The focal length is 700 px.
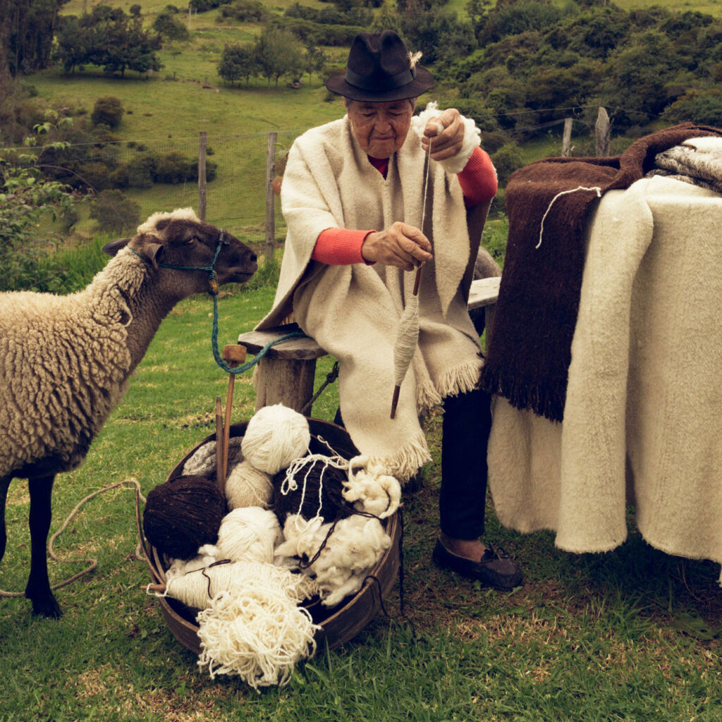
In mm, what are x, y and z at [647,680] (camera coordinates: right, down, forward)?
(908, 1013, 2219)

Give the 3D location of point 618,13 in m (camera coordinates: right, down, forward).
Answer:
(8.92, -12.08, 24.31)

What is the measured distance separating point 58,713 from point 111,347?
1.30 metres

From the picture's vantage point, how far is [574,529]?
236 cm

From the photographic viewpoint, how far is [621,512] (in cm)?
234

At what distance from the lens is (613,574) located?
2.73 m

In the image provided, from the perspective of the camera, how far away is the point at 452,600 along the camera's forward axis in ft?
8.89

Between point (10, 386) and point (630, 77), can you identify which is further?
point (630, 77)

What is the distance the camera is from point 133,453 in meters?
4.55

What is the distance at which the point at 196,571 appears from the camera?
7.75ft

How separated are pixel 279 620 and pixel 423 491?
1.54 meters

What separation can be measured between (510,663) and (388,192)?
1.80m

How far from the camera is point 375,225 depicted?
286 cm

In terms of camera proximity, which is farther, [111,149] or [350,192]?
[111,149]

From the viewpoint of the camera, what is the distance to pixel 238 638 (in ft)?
6.93

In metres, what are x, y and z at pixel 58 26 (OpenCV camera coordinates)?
(-15.76, -17.46, 36.53)

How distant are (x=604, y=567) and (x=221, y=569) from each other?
151 cm

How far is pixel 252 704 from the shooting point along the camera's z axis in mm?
2174

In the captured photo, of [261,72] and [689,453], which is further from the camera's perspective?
[261,72]

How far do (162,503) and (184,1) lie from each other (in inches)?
2446

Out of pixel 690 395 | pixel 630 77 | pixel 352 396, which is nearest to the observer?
pixel 690 395

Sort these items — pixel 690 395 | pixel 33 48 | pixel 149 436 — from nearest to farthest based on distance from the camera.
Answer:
pixel 690 395
pixel 149 436
pixel 33 48

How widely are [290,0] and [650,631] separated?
64462 mm
